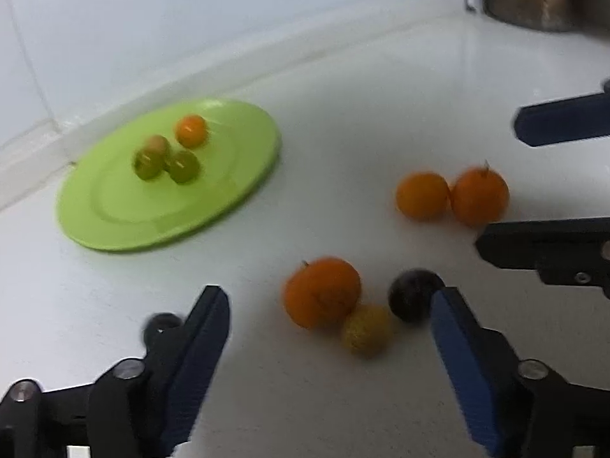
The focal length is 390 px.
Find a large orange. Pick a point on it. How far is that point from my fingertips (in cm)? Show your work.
Where the fingertips would meet: pixel (329, 294), depth ≈ 13.1 cm
Large orange: pixel (322, 293), depth ≈ 18.7 cm
Ahead = object depth − fingertip depth = 18.7 − 13.1 = 5.6 cm
Right of the fingertips ≈ -0.4 cm
Down from the fingertips ≈ 1.5 cm
Straight-line distance = √(ahead² + right² + down²) = √(5.6² + (-0.4)² + 1.5²) = 5.8 cm
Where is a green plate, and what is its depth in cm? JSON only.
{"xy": [109, 210], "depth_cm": 30.2}
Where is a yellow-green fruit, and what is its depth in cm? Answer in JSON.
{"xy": [368, 331], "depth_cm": 18.1}
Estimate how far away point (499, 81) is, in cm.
42.5
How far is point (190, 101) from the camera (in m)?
0.412
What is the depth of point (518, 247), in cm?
10.7
